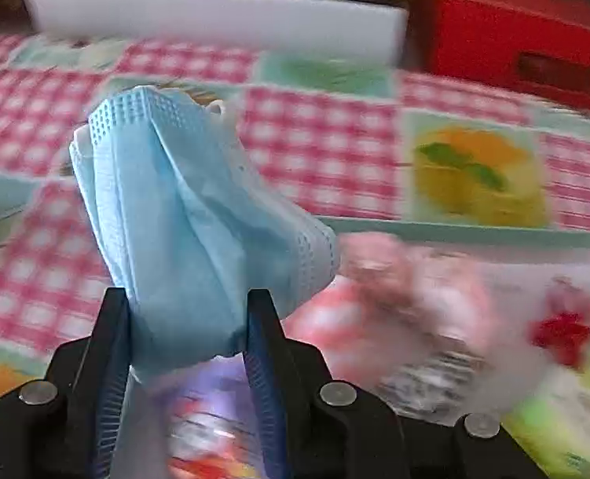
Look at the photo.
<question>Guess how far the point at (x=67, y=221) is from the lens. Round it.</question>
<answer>Maybe 29 cm.</answer>
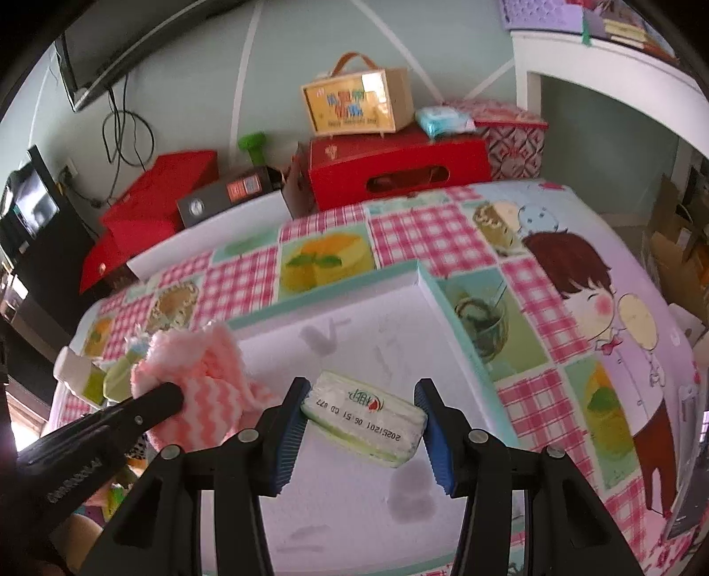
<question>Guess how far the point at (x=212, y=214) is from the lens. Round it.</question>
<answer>Maybe 40 cm.</answer>
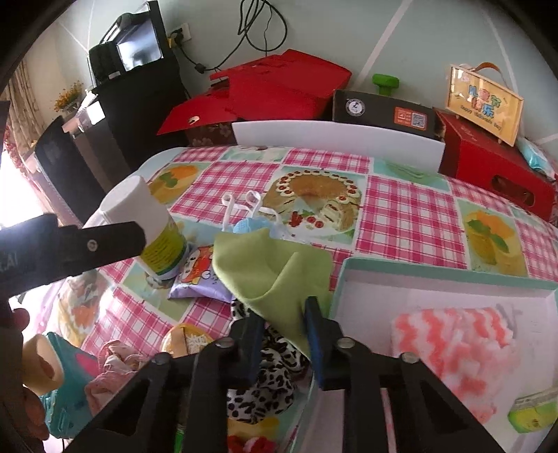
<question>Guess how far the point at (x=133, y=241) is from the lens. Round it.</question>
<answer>Maybe 9 cm.</answer>
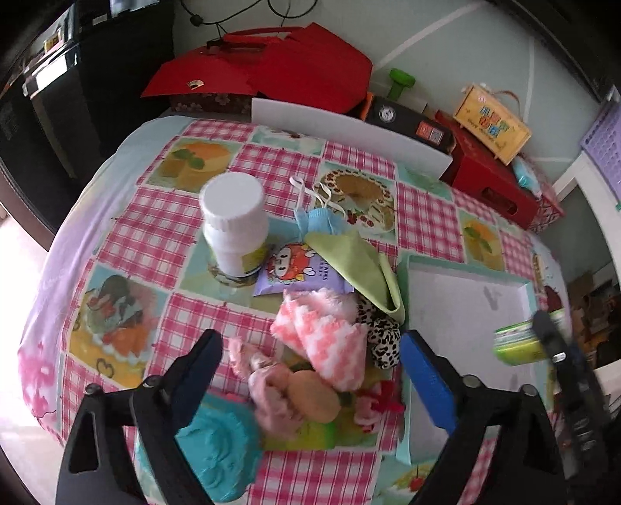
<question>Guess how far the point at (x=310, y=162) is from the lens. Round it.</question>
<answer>Maybe 33 cm.</answer>
